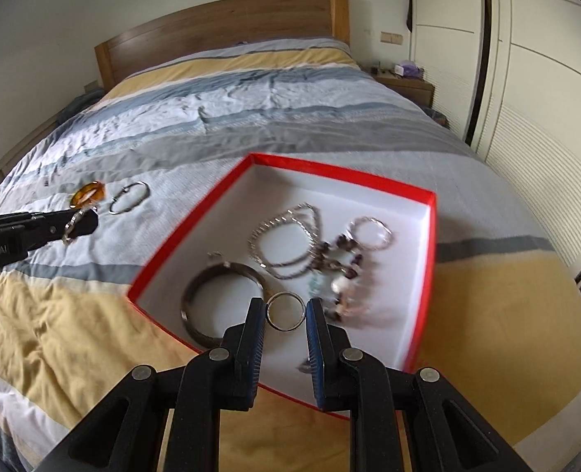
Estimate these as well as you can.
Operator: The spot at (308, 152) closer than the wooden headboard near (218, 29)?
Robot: Yep.
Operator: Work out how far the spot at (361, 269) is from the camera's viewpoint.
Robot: 209 mm.
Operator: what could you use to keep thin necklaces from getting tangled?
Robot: small hooks or a stand
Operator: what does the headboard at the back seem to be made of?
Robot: brown wood
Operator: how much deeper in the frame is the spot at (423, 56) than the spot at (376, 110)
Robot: 748 mm.
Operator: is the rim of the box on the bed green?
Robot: no, it's red
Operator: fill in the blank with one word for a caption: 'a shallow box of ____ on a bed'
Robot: jewelry
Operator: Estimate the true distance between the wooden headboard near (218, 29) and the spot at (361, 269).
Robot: 1803 mm.
